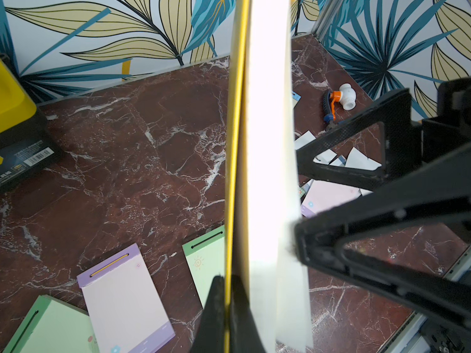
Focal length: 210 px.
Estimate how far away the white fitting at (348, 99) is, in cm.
59.1
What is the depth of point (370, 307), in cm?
39.6
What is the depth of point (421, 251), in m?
0.46
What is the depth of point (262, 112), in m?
0.06
